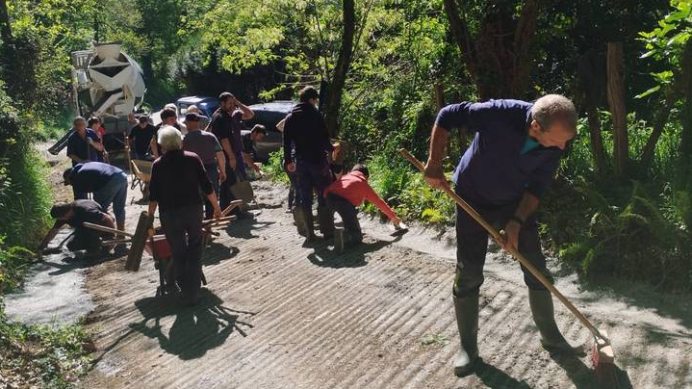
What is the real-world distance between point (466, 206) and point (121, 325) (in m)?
3.80

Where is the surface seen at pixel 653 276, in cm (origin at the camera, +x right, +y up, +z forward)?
(265, -71, 632)

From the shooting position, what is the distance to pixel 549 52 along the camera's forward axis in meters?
11.4

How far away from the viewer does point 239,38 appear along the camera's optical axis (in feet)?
55.4

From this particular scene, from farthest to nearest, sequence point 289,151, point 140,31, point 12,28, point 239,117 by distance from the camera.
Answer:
1. point 140,31
2. point 12,28
3. point 239,117
4. point 289,151

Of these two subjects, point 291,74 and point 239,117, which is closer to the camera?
point 239,117

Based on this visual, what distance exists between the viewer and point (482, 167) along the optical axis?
4.93 meters

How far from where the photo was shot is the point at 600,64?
25.4 feet

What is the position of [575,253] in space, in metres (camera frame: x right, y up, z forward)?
(2.15, -0.56, 6.87)

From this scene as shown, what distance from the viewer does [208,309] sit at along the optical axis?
283 inches

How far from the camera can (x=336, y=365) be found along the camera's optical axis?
5653mm

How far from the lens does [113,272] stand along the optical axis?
8.92 m

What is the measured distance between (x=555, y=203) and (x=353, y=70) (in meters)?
8.86

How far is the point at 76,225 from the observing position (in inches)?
378

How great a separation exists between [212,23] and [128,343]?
14.5 meters

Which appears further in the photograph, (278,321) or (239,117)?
(239,117)

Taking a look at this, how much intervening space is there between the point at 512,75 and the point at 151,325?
5379 mm

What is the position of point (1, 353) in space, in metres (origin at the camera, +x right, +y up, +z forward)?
(-2.90, -1.34, 6.15)

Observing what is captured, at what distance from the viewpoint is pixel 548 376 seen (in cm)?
500

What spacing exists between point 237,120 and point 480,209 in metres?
6.63

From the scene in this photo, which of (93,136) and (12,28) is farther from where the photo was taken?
(12,28)

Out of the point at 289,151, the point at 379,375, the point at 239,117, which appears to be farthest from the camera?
the point at 239,117

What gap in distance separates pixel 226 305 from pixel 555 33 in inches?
252
